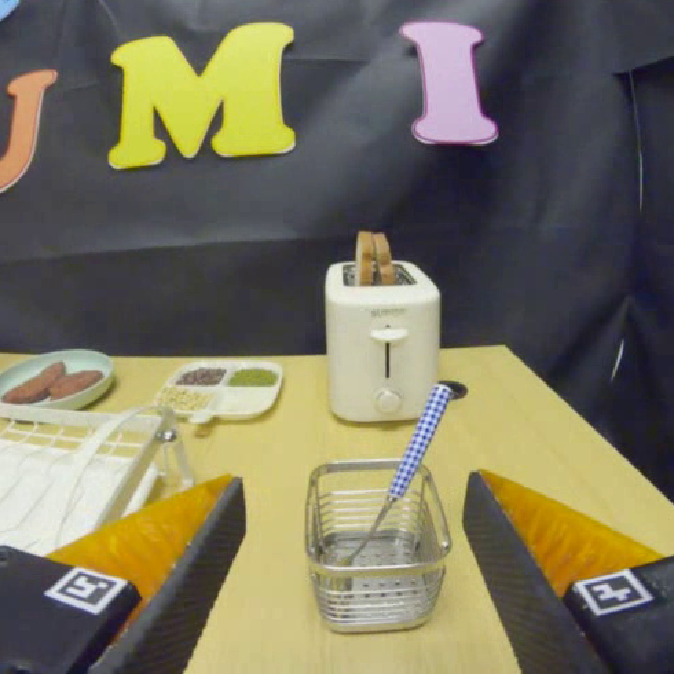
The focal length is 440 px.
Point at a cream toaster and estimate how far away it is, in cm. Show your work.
Location: (383, 315)
Edges: (326, 341), (439, 341)
Apparent size = 439 - 326 = 113 px
True size ≈ 11.9 cm
Distance = focal length × true size / apparent size = 440 × 11.9 / 113 = 46.3 cm
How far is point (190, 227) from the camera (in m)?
0.720
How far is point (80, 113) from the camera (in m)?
0.630
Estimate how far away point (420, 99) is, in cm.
71.4
